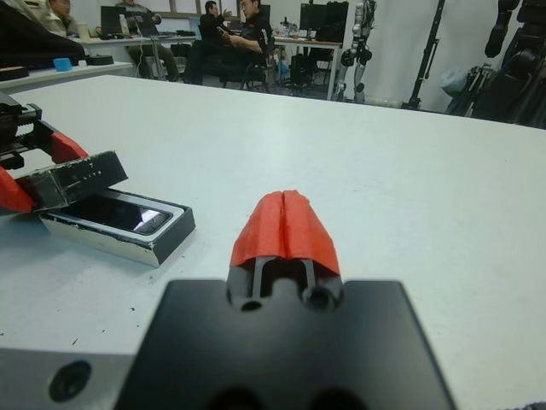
| camera-to-spot at (265,139) distance | 426 millimeters |
| camera-to-spot at (151,161) distance | 332 millimeters |
| camera-to-box at (128,227) distance | 187 millimeters |
